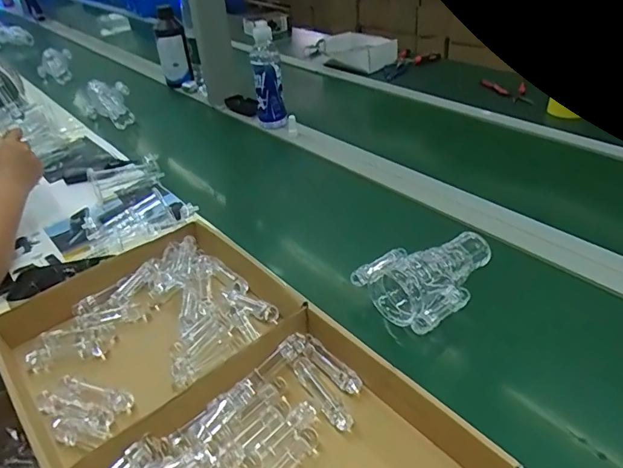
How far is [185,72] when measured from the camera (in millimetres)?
1491

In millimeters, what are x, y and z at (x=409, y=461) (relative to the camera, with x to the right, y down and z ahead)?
(95, 221, 453)

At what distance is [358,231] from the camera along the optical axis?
1.89 meters

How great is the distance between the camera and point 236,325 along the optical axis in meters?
0.59

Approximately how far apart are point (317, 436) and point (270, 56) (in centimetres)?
88.8

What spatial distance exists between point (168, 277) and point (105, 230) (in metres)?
0.20

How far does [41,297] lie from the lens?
2.032 ft

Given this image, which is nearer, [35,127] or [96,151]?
[35,127]

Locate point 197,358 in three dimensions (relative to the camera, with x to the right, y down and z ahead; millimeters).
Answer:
(-135, 148, 552)

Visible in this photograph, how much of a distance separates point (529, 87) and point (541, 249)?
469 millimetres

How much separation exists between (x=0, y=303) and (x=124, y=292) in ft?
0.65

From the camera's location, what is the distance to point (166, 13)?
134.5cm

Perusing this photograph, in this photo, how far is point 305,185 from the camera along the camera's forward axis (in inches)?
67.96

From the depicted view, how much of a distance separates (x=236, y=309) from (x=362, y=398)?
201 millimetres

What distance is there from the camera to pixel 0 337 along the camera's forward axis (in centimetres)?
60.4

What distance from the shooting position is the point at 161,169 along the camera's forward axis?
96.0 cm

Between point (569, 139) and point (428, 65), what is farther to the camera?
point (428, 65)

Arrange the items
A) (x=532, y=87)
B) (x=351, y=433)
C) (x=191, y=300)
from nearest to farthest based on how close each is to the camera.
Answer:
1. (x=351, y=433)
2. (x=191, y=300)
3. (x=532, y=87)

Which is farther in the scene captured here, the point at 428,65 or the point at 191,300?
the point at 428,65

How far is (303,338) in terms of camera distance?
1.783 feet

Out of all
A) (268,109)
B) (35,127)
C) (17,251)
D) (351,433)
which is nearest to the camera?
(351,433)

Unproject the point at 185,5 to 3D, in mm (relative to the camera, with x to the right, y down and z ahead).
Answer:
(-346, -623, 1273)

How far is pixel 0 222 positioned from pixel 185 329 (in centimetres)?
39.0
